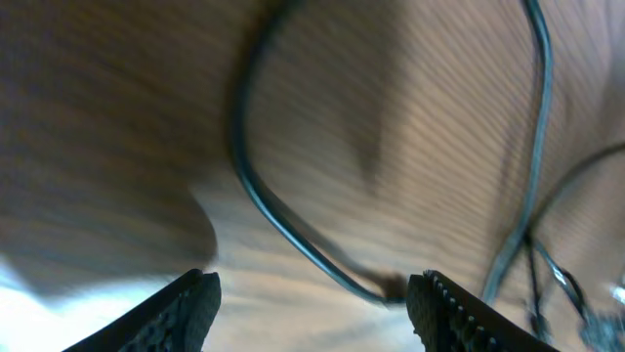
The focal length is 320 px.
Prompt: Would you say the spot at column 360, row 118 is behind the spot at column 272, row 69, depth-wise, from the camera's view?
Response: yes

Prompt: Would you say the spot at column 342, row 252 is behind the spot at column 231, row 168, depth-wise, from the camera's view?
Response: yes

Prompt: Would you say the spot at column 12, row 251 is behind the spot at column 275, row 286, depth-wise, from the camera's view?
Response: no

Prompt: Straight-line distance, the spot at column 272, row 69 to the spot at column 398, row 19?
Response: approximately 5 cm

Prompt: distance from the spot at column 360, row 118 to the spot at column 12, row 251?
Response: approximately 10 cm

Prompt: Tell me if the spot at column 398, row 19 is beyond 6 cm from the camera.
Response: yes

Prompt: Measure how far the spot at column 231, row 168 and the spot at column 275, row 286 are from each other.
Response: approximately 5 cm

